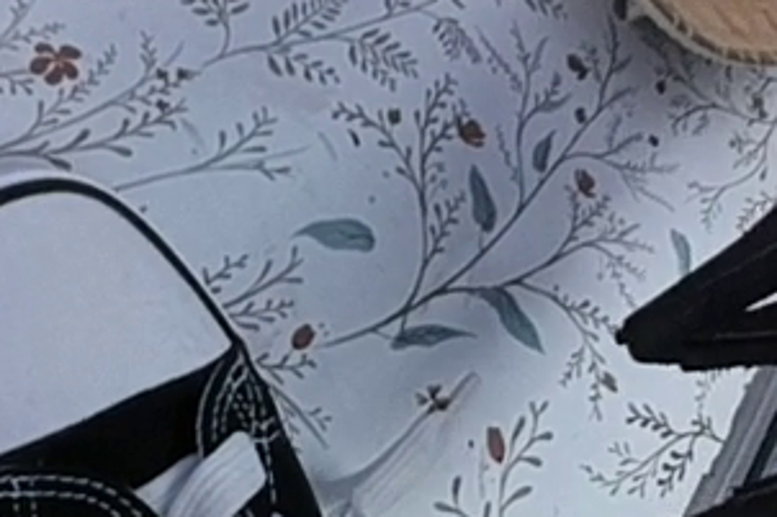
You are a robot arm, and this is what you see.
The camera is 19.8 centimetres above the tabletop.
